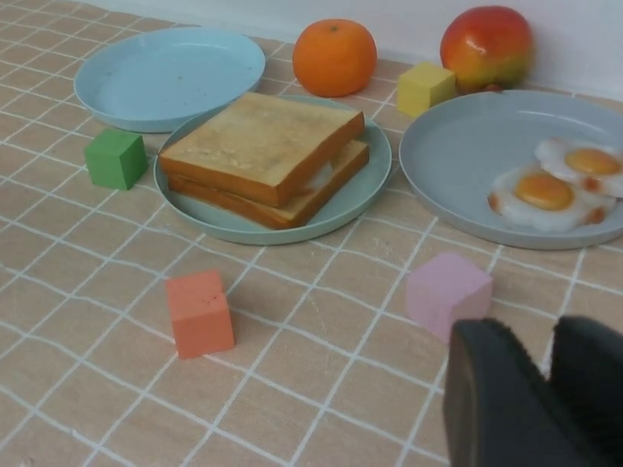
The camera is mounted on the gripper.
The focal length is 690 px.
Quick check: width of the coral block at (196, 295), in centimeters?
3
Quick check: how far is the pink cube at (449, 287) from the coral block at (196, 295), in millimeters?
147
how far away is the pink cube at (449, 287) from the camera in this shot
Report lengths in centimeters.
40
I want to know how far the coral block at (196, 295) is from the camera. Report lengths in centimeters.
41
